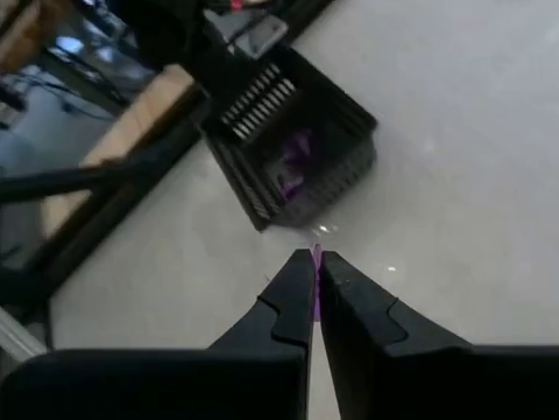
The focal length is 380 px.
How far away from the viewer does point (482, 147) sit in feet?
0.858

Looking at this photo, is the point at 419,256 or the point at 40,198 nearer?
the point at 419,256

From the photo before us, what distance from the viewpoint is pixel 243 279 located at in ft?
1.096

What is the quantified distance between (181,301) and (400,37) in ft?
1.046

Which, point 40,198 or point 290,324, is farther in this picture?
point 40,198

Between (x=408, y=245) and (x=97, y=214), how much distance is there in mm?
394

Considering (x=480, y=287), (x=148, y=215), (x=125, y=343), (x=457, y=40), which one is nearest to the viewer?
(x=480, y=287)

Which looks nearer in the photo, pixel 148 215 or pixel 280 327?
pixel 280 327

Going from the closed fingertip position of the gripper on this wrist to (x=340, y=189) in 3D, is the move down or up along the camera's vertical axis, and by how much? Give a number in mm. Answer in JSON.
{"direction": "up", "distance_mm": 34}

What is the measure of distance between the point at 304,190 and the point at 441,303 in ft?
0.381

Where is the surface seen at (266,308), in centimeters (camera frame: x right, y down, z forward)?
(-0.2, 1.8, 7.1)

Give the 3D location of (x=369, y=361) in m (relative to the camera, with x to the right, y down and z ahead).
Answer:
(0.016, 0.026, 0.065)

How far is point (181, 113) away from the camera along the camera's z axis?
467 mm

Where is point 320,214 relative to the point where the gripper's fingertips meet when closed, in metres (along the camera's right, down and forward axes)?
(0.022, -0.015, 0.204)

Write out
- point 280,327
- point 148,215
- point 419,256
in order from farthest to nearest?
point 148,215 > point 419,256 > point 280,327

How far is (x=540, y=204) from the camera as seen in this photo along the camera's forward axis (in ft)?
0.749

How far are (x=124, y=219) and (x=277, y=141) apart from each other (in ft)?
0.764

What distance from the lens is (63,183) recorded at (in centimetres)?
40.1

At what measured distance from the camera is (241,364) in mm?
35

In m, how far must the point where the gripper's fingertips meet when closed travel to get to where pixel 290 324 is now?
0.045

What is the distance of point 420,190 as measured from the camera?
275 millimetres

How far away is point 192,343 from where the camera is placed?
0.338m

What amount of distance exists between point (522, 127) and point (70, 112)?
3.062 m

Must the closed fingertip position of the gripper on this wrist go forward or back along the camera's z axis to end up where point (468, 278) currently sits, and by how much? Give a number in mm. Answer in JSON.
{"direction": "forward", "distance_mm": 127}

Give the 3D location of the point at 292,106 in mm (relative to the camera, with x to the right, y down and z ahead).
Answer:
(14, -102, 377)

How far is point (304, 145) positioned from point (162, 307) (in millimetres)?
211

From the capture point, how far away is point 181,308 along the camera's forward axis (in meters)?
0.362
